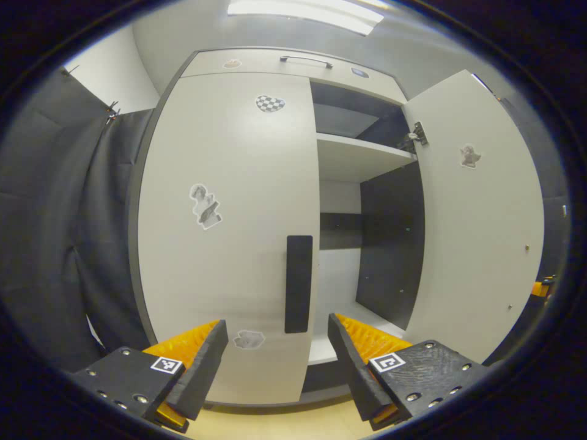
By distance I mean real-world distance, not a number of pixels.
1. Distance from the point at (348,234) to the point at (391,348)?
Roughly 299mm.
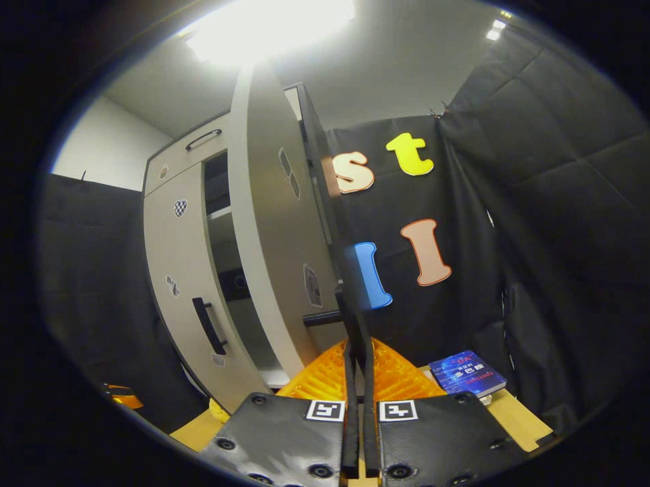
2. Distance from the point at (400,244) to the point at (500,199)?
Roughly 478mm.
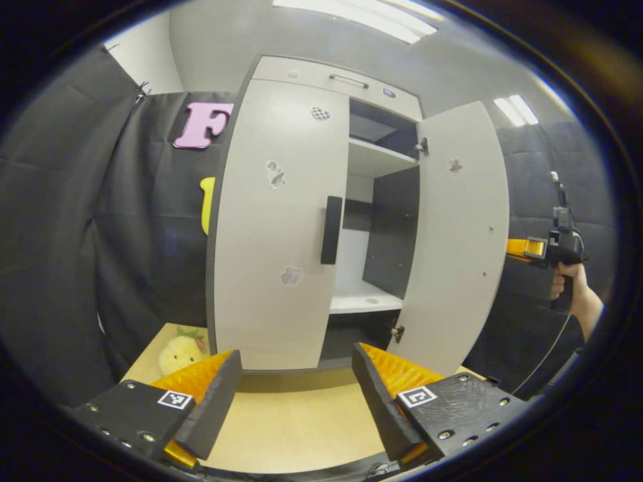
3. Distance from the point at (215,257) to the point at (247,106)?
Roughly 246mm.
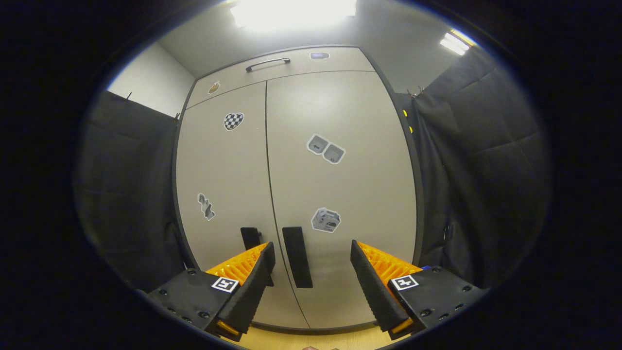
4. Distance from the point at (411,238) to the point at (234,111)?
Roughly 461mm.
